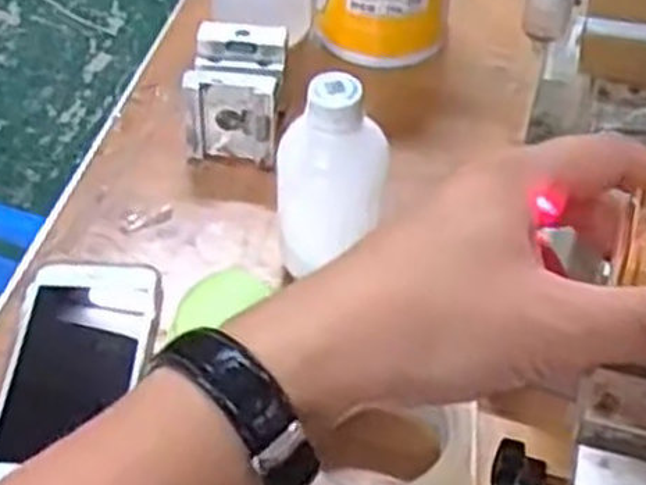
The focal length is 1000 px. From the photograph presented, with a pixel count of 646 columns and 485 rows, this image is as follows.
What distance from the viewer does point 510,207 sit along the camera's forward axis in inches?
13.01

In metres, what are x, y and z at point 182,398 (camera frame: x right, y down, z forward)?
(-0.041, 0.046, 0.294)

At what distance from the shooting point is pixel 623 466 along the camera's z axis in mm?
358

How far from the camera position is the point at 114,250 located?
2.152 ft

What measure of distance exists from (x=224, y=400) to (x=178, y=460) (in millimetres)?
21

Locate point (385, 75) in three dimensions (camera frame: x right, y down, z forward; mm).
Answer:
(51, -136, 809)

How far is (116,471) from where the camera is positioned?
28.3 cm

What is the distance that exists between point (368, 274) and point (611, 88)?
0.279 metres

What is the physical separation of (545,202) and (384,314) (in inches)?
2.90

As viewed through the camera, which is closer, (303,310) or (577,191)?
(303,310)

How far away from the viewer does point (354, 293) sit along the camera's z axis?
31.4 cm

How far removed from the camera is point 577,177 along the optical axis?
35.0cm

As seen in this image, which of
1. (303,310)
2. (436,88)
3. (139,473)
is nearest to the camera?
(139,473)

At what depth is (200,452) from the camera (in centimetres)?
28.9

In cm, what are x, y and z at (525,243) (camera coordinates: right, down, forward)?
(6.6, 0.0, 32.7)

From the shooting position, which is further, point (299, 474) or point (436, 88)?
point (436, 88)

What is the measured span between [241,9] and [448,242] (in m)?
0.471

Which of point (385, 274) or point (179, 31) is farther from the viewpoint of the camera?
point (179, 31)

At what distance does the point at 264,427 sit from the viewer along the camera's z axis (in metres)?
0.296

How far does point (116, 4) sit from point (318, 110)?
5.157ft

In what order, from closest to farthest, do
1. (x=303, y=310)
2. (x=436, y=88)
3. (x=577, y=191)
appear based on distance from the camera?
(x=303, y=310) < (x=577, y=191) < (x=436, y=88)

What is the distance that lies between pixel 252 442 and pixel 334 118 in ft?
0.878

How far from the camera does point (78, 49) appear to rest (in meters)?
1.895
